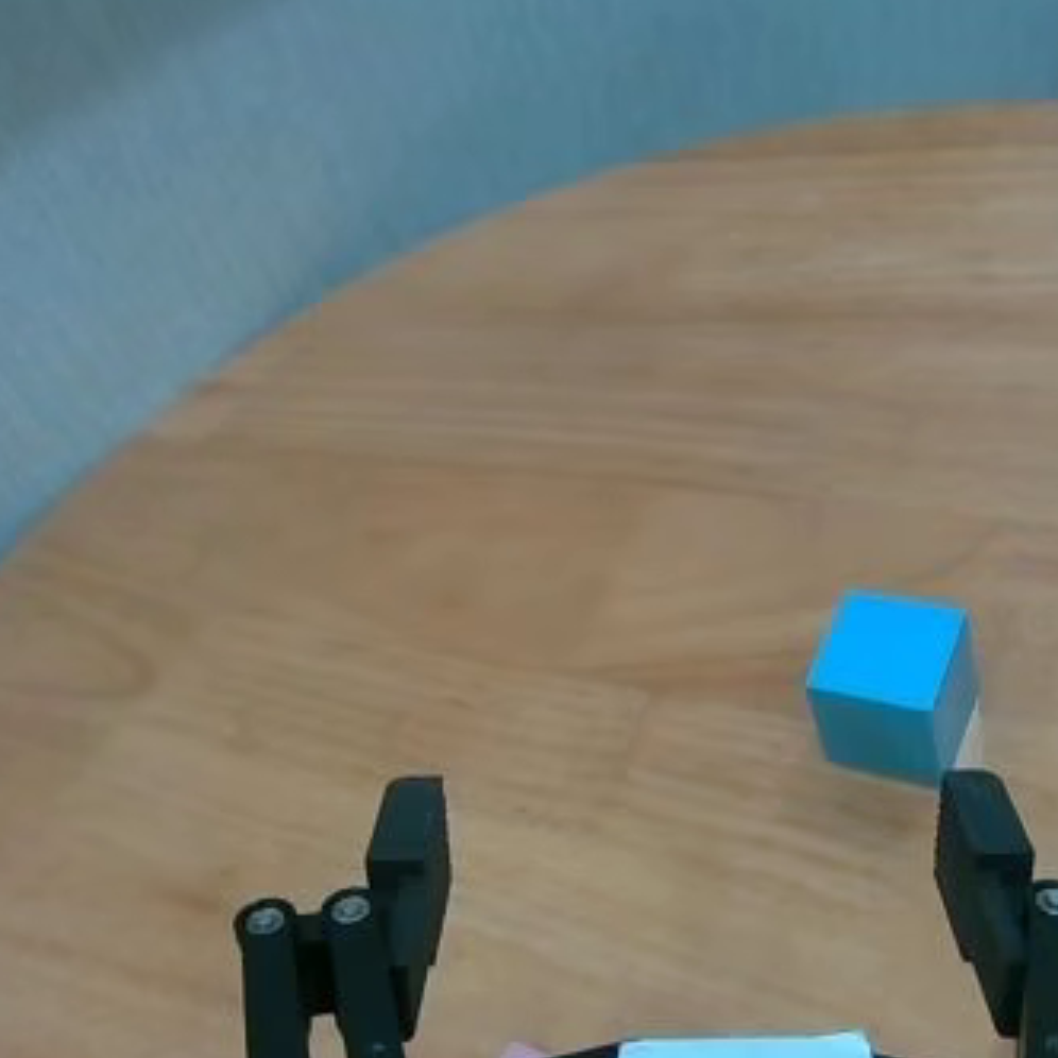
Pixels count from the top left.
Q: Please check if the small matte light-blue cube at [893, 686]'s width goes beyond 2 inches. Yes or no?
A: No
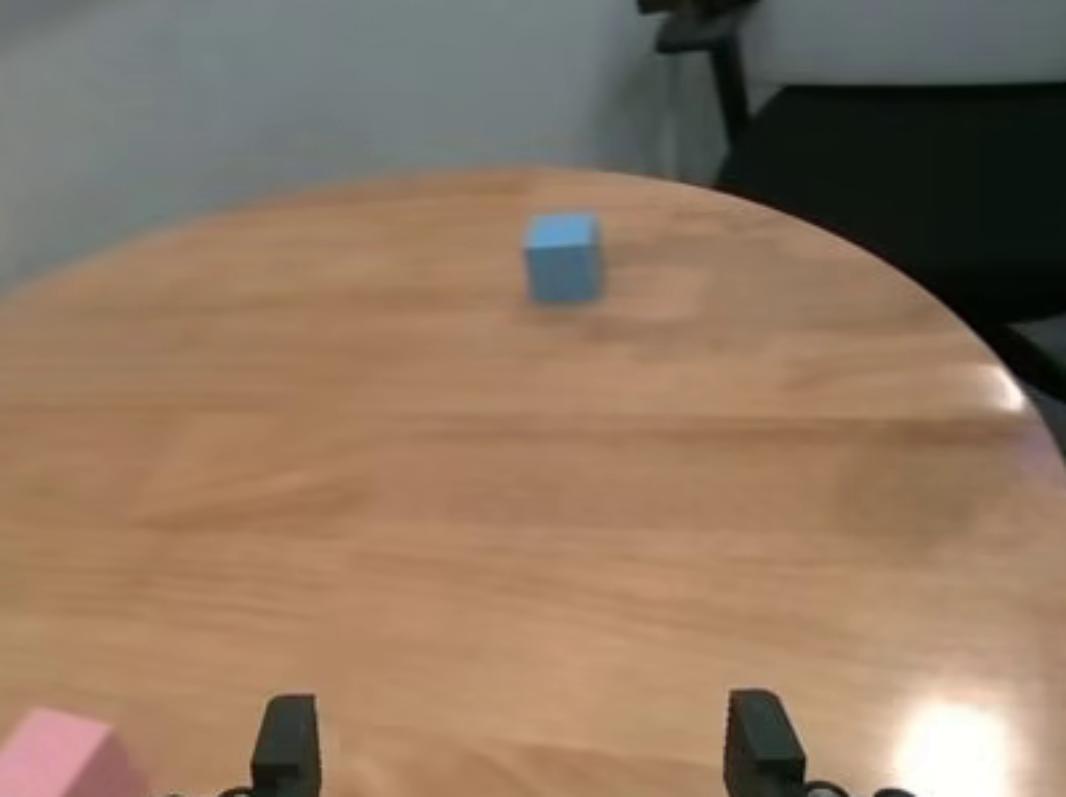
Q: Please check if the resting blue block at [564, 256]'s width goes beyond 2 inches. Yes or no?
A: No
